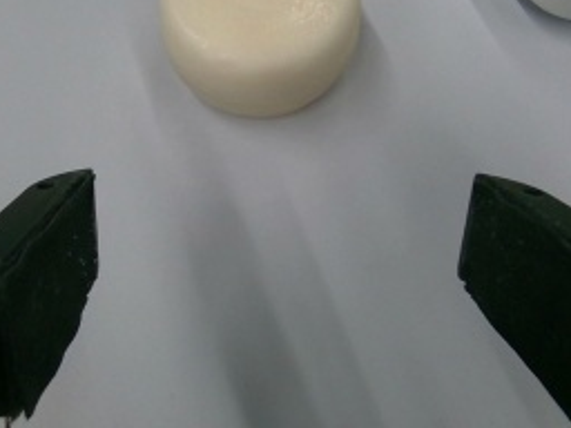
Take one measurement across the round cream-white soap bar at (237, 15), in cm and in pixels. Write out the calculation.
Physical size ≈ 6.0 cm
Edges: (161, 15), (360, 15)
Size in the image = 360 - 161 = 199 px
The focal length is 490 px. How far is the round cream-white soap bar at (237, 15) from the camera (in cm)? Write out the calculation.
Distance from the camera = focal length * physical size / size in the image = 490 * 6.0 / 199 = 14.8 cm
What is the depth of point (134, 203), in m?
0.163
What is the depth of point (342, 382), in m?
0.141
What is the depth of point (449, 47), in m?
0.176
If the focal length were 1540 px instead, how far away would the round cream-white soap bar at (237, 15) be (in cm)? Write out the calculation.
Distance from the camera = focal length * physical size / size in the image = 1540 * 6.0 / 199 = 46.4 cm
